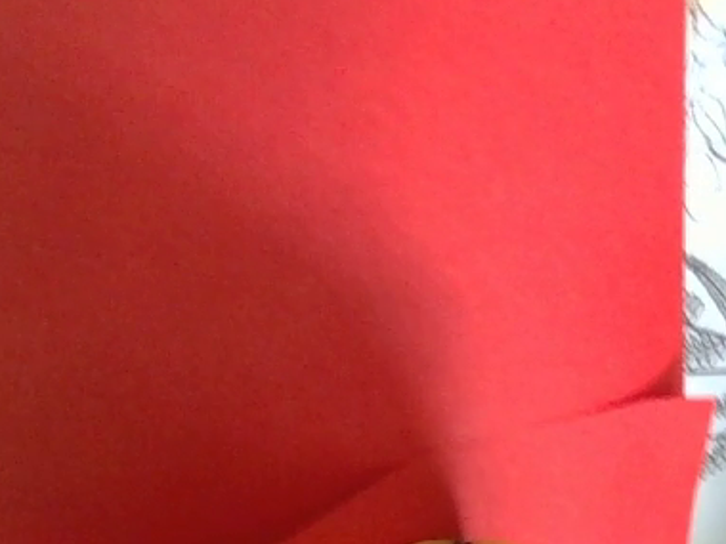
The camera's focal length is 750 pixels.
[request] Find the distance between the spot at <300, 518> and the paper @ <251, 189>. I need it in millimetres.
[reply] 36 millimetres
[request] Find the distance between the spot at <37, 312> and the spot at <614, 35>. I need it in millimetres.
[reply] 74 millimetres
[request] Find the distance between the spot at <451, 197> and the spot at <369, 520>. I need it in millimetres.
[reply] 39 millimetres
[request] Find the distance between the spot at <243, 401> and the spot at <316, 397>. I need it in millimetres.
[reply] 8 millimetres
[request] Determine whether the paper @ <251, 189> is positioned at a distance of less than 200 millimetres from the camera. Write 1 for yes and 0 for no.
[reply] 1
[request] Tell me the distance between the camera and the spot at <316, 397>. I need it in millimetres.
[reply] 81 millimetres
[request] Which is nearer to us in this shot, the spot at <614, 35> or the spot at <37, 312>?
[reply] The spot at <37, 312>
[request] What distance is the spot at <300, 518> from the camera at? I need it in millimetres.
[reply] 82 millimetres
